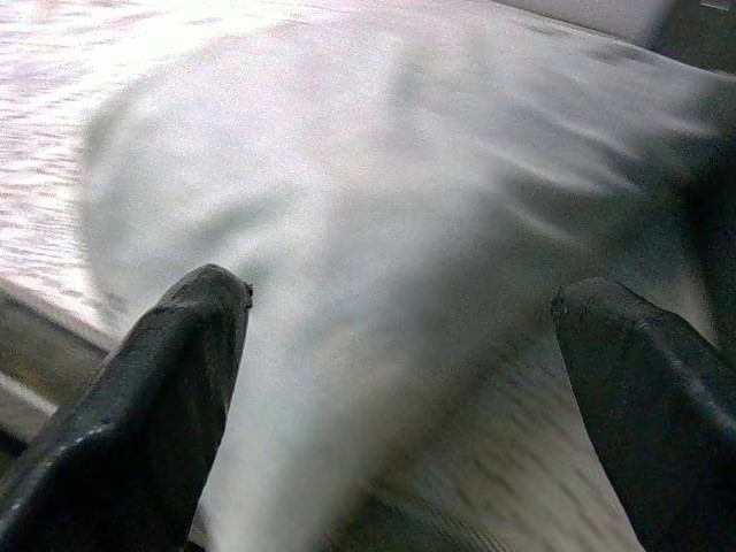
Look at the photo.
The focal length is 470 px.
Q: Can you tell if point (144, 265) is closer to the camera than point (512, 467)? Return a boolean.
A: true
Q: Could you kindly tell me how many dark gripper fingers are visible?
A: There are two dark gripper fingers visible.
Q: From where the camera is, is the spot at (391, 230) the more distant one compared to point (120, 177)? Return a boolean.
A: false
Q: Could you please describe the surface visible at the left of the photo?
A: A pale, streaky, wood-grain-like surface
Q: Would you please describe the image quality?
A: Blurry and grainy, with a bright upper left
